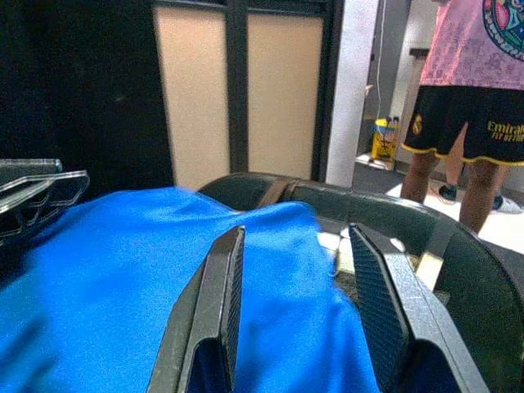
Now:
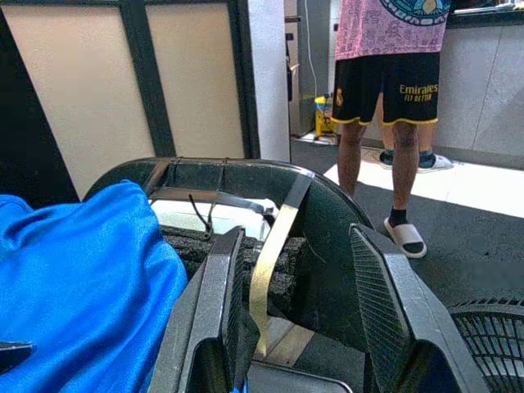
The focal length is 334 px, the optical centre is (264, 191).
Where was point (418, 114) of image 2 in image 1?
[505, 154]
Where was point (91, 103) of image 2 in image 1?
[181, 103]
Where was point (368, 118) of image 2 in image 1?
[445, 151]
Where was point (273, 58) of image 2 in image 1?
[355, 78]
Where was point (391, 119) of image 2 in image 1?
[472, 156]
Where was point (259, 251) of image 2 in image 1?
hidden
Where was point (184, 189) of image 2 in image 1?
hidden
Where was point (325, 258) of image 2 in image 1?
[460, 316]
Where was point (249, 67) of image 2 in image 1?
[331, 84]
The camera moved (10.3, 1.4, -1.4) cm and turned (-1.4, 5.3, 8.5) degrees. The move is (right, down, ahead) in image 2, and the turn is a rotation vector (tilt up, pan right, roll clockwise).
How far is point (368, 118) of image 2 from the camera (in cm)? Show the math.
Match in image 1: (445, 151)
Lens distortion: small
With the camera's turn undone = (445, 151) rotated by (1.4, -5.3, -8.5) degrees = (400, 122)
Disparity in x = 400 - 368 = 32 px
Pixels from centre = 400 - 264 = 136 px
Depth = (focal length * move right - pixels from centre * move ahead) / disparity = (334 * 10.3 - 136 * (-1.4)) / 32 = (3440.2 - (-190.4)) / 32 = 3630.6 / 32 = 113.5 cm
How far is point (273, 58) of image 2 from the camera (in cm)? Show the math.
Match in image 1: (355, 78)
Lens distortion: small
With the camera's turn undone = (355, 78) rotated by (1.4, -5.3, -8.5) degrees = (305, 61)
Disparity in x = 305 - 273 = 32 px
Pixels from centre = 305 - 264 = 41 px
Depth = (focal length * move right - pixels from centre * move ahead) / disparity = (334 * 10.3 - 41 * (-1.4)) / 32 = (3440.2 - (-57.4)) / 32 = 3497.6 / 32 = 109.3 cm
